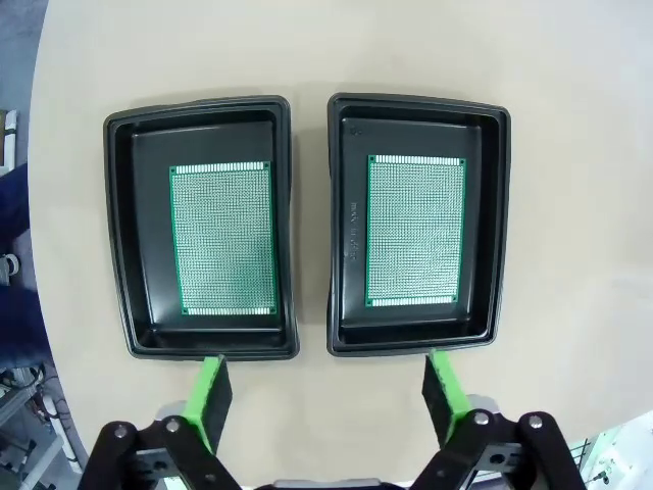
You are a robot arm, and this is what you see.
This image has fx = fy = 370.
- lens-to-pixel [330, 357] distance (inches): 12.0
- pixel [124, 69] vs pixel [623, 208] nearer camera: pixel [124, 69]
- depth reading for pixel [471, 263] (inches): 11.5
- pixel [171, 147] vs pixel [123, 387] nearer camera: pixel [171, 147]
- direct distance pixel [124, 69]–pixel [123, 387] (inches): 11.3
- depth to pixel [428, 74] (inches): 10.2
